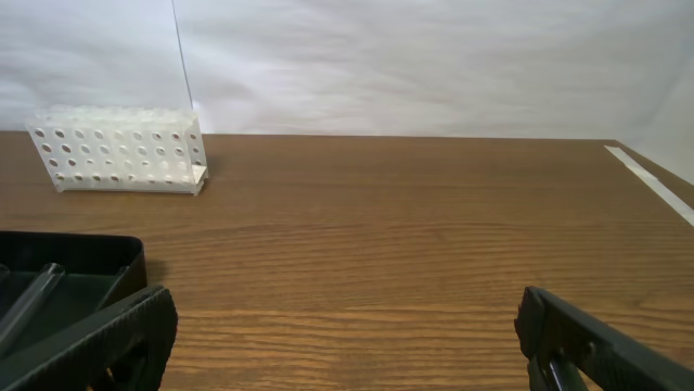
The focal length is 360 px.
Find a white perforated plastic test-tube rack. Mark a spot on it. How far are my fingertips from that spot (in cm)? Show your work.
Where the fingertips would meet: pixel (346, 308), depth ~ 9.9 cm
White perforated plastic test-tube rack: pixel (112, 148), depth ~ 42.5 cm
Ahead = object depth - fingertip depth = 42.5 - 9.9 = 32.6 cm
Right of the fingertips ~ -28.2 cm
Down from the fingertips ~ -9.2 cm
Total distance = sqrt(ahead**2 + right**2 + down**2) = sqrt(32.6**2 + (-28.2)**2 + (-9.2)**2) = 44.1 cm
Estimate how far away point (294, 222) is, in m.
0.413
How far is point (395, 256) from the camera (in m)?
0.369
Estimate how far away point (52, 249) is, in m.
0.320
